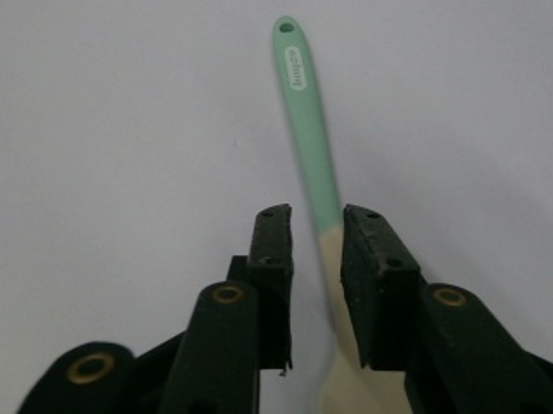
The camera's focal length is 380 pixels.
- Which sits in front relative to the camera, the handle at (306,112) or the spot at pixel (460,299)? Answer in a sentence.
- Checking the handle at (306,112) against the spot at pixel (460,299), the one with less depth is the spot at pixel (460,299).
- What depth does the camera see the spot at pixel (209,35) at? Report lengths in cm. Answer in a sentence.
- Along the camera's viewing axis, the spot at pixel (209,35) is 18.3 centimeters out.
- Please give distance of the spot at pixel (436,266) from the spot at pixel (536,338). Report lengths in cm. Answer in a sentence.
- A straight line from the spot at pixel (436,266) to the spot at pixel (536,338) would be 4.2 centimeters long.
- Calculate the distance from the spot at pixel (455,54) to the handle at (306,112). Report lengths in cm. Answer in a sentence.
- A string stretched from the spot at pixel (455,54) to the handle at (306,112) would measure 7.7 centimeters.
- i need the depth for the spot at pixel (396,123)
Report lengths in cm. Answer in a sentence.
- The spot at pixel (396,123) has a depth from the camera of 16.3 centimeters.
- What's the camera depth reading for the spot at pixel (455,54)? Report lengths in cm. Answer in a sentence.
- Looking through the camera, the spot at pixel (455,54) is about 17.3 centimeters away.
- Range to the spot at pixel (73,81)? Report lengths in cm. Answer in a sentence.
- From the viewpoint of this photo, the spot at pixel (73,81) is 17.8 centimeters away.
